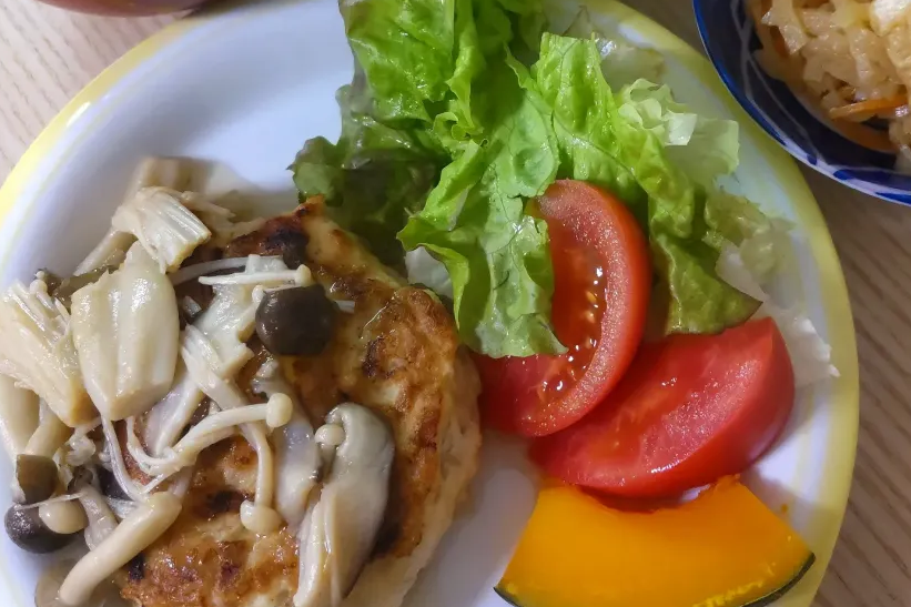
[INFO] depth excess of the green lettuce leaf @ [512, 138] over the kabocha pumpkin slice @ [650, 562]: 4.3 cm
[INFO] viewer distance to the tomato wedge @ [679, 416]: 28.5 cm
[INFO] estimated 3D distance, the tomato wedge @ [679, 416] to the kabocha pumpkin slice @ [650, 562]: 3.1 cm
[INFO] Euclidean the shimeji mushroom @ [344, 514]–the green lettuce leaf @ [512, 138]: 9.6 cm
[INFO] the spot at [443, 436]–the spot at [792, 306] distance: 8.4 cm
[INFO] the spot at [443, 436] compared to the spot at [876, 245], nearer: the spot at [443, 436]
[INFO] camera-to-shimeji mushroom @ [344, 514] distance: 26.6 cm
[INFO] depth at the spot at [792, 306]: 29.9 cm
